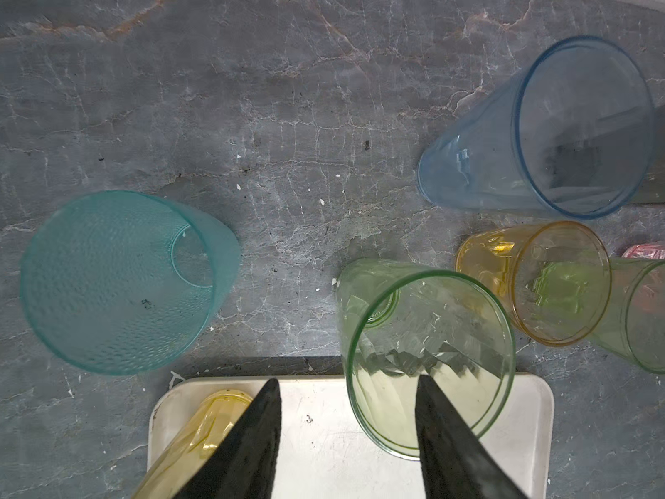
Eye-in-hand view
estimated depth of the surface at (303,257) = 25.5 cm
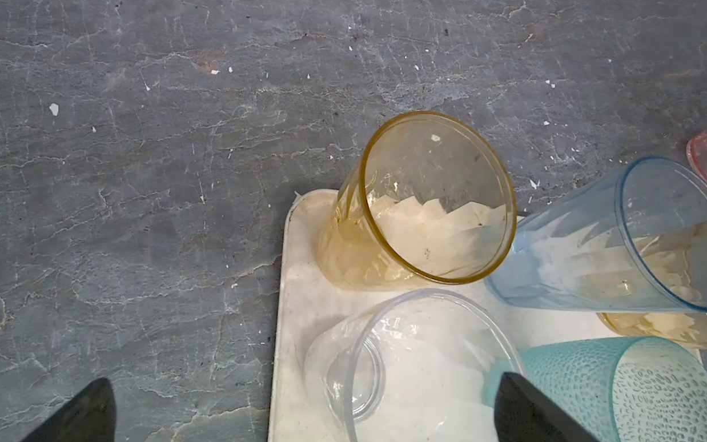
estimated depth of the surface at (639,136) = 47.7 cm
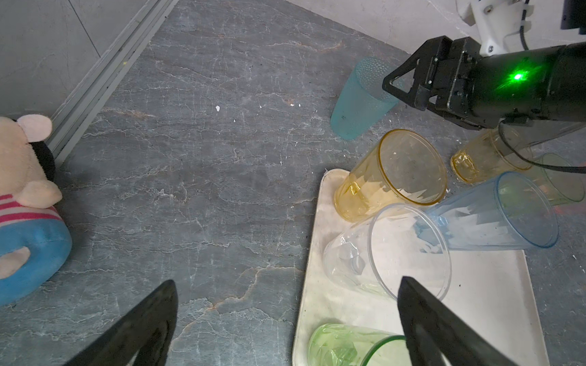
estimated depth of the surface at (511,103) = 19.3 cm
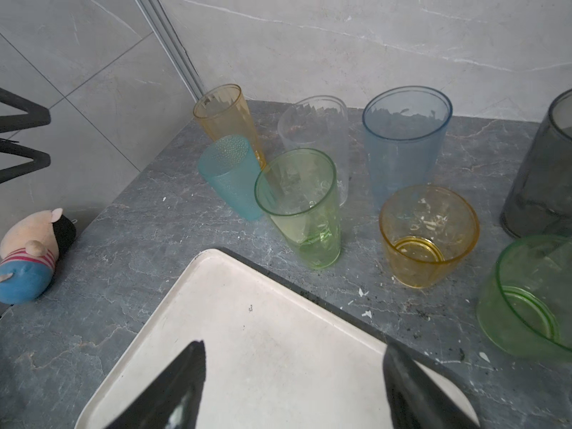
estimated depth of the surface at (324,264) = 31.1 cm
